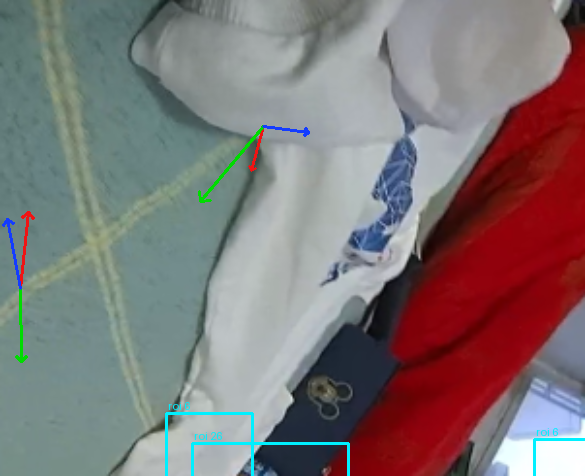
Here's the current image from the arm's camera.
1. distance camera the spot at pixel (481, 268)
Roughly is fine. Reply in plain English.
The camera sees the spot at pixel (481, 268) at a depth of 87 centimetres.
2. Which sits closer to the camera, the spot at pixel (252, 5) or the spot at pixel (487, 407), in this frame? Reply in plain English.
Looking at the spot at pixel (252, 5) and the spot at pixel (487, 407), what sits nearer the lens is the spot at pixel (252, 5).
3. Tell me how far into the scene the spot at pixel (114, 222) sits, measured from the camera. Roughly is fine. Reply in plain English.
The spot at pixel (114, 222) has a depth from the camera of 16 centimetres.
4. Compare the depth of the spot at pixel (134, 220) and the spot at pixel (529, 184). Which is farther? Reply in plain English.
In this photo, of the spot at pixel (134, 220) and the spot at pixel (529, 184), the more distant one is the spot at pixel (529, 184).
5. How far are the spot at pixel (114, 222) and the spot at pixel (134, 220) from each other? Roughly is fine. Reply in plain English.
The real-world distance between the spot at pixel (114, 222) and the spot at pixel (134, 220) is approximately 1 centimetre.
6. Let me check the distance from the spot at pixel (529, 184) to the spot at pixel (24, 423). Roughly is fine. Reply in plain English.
The estimated distance from the spot at pixel (24, 423) to the spot at pixel (529, 184) is 90 centimetres.
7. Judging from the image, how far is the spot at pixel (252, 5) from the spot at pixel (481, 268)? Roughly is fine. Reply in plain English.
The Euclidean distance from the spot at pixel (252, 5) to the spot at pixel (481, 268) measures 82 centimetres.
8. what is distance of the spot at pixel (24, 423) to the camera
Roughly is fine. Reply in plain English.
From the viewpoint of this photo, the spot at pixel (24, 423) is 18 centimetres away.
